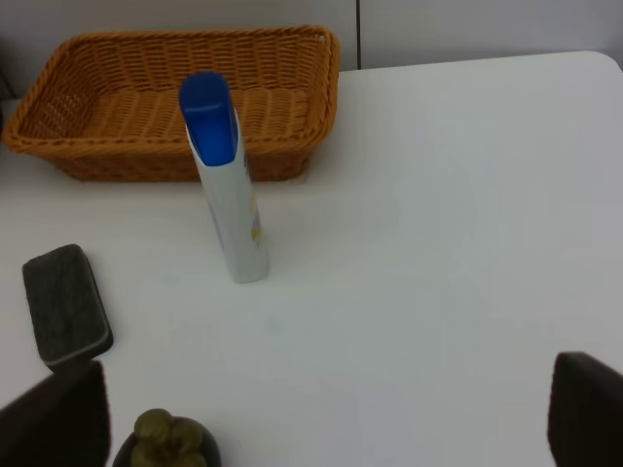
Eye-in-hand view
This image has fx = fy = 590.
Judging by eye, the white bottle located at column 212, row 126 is 35.7cm from the camera.
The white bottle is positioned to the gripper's left.
